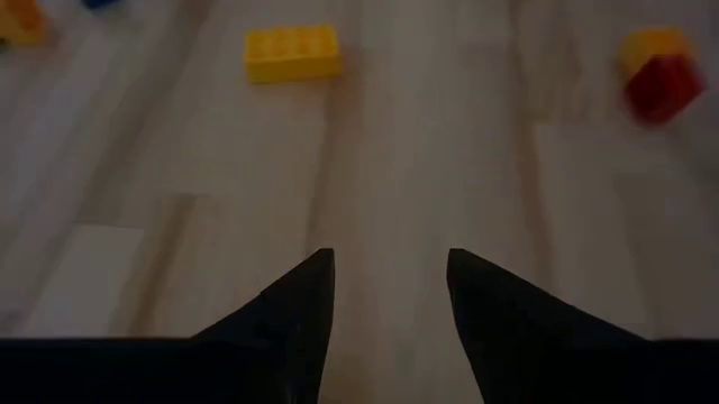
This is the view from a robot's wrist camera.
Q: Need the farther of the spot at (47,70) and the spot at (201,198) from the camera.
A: the spot at (47,70)
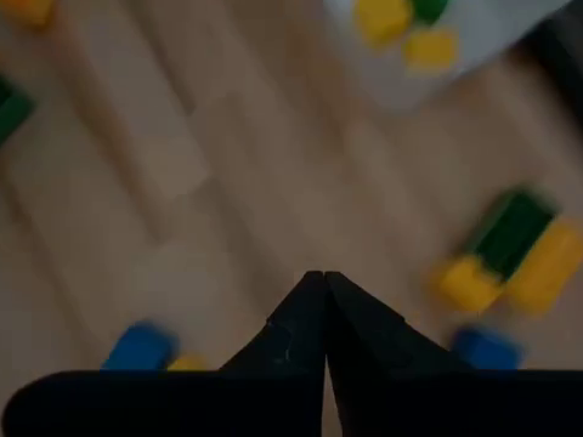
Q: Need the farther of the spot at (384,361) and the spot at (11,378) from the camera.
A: the spot at (11,378)
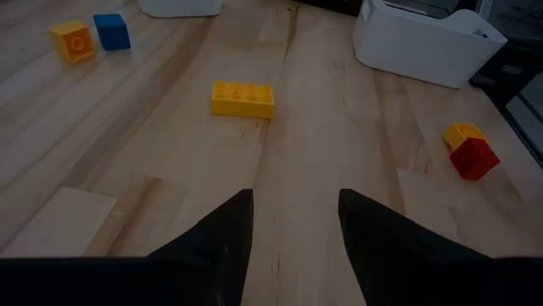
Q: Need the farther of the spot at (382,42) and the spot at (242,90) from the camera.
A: the spot at (382,42)
